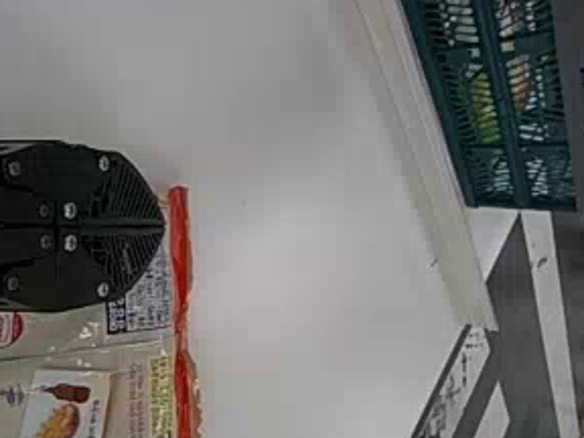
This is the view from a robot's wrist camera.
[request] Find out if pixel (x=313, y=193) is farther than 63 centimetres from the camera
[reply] nope
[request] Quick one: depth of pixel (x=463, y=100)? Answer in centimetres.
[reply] 46.5 centimetres
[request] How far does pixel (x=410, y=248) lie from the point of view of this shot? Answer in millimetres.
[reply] 467 millimetres
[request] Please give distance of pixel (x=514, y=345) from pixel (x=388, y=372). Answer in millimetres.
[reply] 3170 millimetres
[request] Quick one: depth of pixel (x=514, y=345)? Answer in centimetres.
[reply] 314.4 centimetres
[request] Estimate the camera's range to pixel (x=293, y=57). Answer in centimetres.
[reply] 32.2 centimetres
